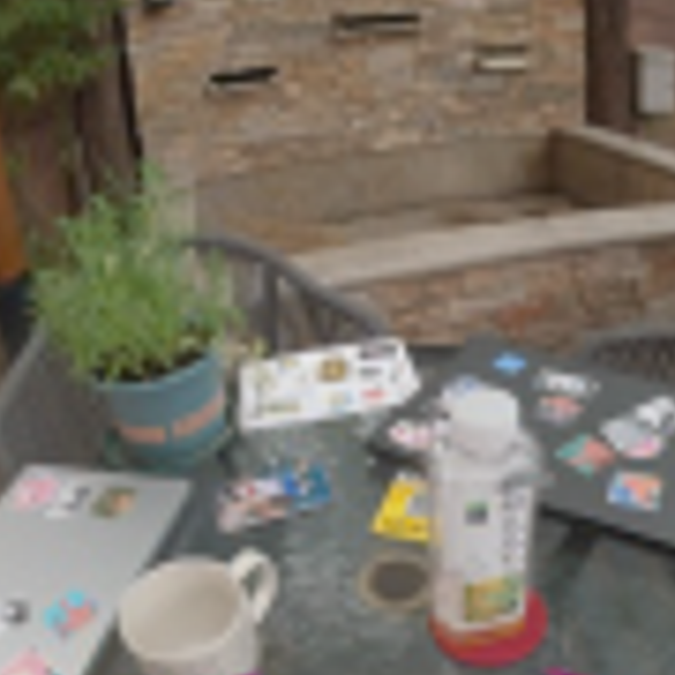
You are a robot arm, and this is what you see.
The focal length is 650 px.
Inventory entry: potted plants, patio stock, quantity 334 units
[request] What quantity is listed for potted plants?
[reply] 334 units
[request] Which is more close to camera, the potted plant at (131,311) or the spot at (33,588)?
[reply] the spot at (33,588)
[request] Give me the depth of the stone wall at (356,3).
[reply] about 119.4 inches
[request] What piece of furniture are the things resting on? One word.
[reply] Table
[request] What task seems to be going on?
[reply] No clear task is visible; various items are just sitting out.
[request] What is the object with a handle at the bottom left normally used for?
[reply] Drinking hot beverages
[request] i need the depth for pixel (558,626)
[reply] about 17.3 inches
